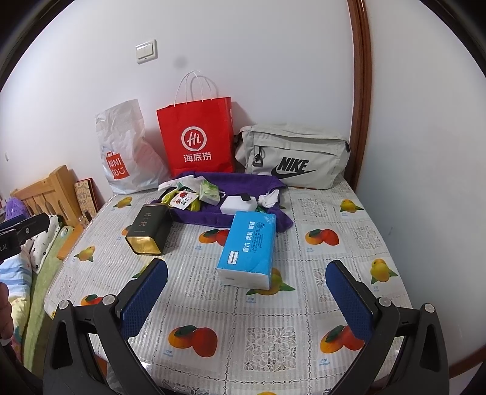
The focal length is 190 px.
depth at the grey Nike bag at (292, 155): 53.9cm.
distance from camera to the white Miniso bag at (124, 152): 48.6cm.
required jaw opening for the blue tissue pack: 9.0cm.
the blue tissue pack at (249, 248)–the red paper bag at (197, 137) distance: 40.9cm.
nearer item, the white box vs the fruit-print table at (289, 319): The fruit-print table.
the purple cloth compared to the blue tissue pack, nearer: The blue tissue pack.
